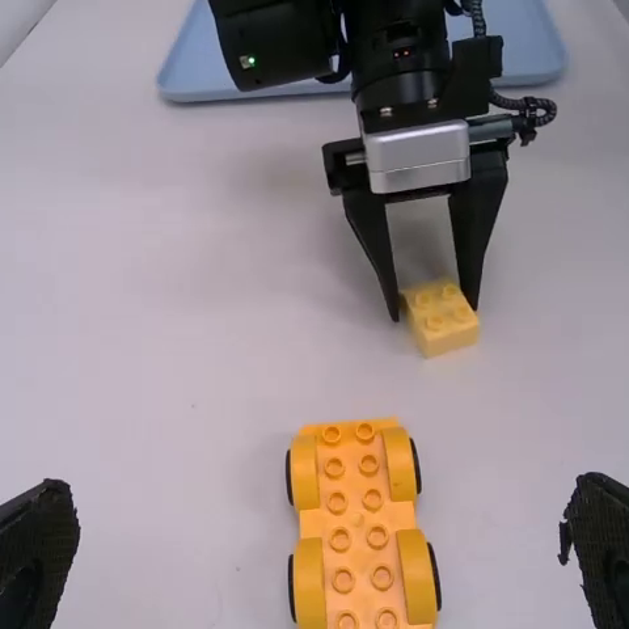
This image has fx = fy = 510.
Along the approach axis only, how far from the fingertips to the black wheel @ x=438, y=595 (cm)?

I'd say 7cm.

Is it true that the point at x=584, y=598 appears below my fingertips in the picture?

Yes.

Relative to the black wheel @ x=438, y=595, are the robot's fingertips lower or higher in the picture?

In the picture, the robot's fingertips appear higher than the black wheel @ x=438, y=595.

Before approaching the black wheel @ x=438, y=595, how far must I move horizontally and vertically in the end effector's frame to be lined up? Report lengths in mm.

Go 48mm right and 123mm down.

